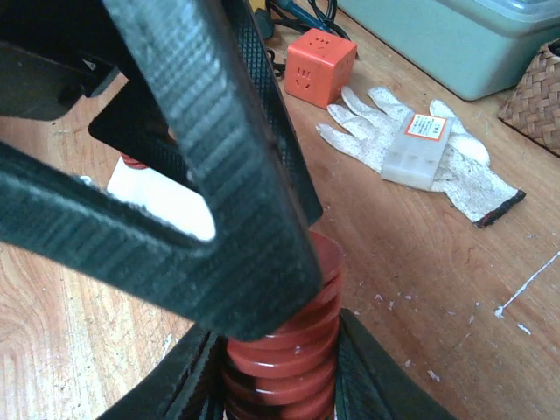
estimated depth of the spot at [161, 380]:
5.8 centimeters.
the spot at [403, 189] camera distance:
33.1 centimeters.
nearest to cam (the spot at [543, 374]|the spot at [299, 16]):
The spot at [543, 374].
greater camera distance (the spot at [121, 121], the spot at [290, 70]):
The spot at [290, 70].
